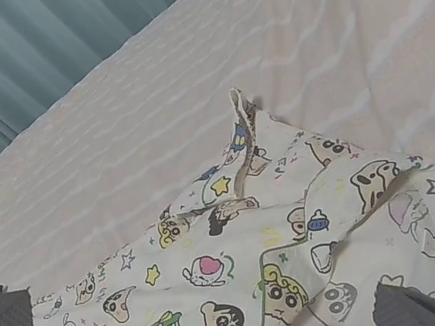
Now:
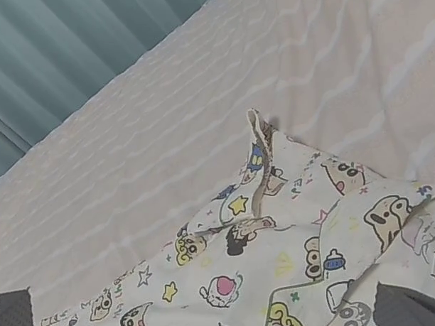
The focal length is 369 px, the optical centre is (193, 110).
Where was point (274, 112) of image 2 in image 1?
[258, 92]
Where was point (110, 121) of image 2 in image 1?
[95, 105]
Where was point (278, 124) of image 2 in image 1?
[262, 104]
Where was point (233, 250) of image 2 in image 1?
[215, 231]
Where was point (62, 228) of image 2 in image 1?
[47, 214]
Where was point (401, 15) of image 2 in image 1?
out of view
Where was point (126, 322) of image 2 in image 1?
[109, 306]
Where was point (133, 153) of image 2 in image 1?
[118, 137]
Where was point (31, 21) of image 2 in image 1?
[16, 7]
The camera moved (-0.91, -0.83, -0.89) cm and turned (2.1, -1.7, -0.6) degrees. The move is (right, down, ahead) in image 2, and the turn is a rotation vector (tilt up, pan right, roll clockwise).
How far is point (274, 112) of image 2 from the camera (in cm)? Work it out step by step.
In image 1: (258, 92)
Lens distortion: small
With the camera's turn undone = (258, 92) rotated by (-2.1, 1.7, 0.6) degrees = (269, 106)
Shift in y = 106 - 112 = -6 px, too small to triangulate
Depth ≈ 50.6 cm
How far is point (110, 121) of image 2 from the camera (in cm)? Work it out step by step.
In image 1: (95, 105)
Lens distortion: small
With the camera's turn undone = (95, 105) rotated by (-2.1, 1.7, 0.6) degrees = (107, 118)
Shift in x = 107 - 110 = -3 px, too small to triangulate
Depth ≈ 101.6 cm
